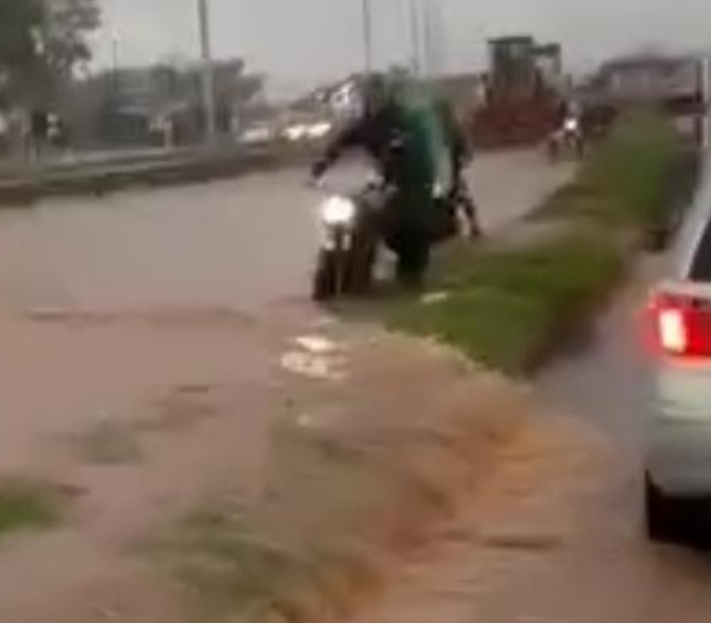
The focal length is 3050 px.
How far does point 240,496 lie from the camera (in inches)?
480

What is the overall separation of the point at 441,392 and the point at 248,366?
9.53 feet

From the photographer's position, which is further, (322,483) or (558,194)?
(558,194)

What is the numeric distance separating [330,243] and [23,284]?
24.3 ft

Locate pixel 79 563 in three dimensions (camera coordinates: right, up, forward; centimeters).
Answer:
(-97, -89, 1071)

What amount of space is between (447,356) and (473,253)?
8525mm

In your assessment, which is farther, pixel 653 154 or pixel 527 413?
pixel 653 154

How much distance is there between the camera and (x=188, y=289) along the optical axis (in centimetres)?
2852

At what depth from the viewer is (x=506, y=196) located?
4597cm

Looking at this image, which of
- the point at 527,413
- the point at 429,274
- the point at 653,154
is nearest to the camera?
the point at 527,413

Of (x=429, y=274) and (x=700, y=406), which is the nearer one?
(x=700, y=406)

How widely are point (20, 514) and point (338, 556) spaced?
1.54 meters

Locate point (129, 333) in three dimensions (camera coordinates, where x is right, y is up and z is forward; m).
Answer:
(-1.65, -0.16, 22.24)

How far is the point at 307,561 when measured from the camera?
10675mm

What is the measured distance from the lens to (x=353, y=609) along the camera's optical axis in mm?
10673

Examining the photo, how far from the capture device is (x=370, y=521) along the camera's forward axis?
11930mm

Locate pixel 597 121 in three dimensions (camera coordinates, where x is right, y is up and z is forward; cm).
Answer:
(551, 433, 7002)

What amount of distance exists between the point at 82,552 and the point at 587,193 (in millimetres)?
26009

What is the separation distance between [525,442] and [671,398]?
4.48 meters

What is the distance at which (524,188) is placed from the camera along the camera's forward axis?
49055 mm

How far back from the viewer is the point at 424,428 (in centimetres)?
1446

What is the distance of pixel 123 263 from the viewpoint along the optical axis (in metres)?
33.5

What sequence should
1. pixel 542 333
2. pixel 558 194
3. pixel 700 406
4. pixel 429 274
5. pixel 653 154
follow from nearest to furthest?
1. pixel 700 406
2. pixel 542 333
3. pixel 429 274
4. pixel 558 194
5. pixel 653 154
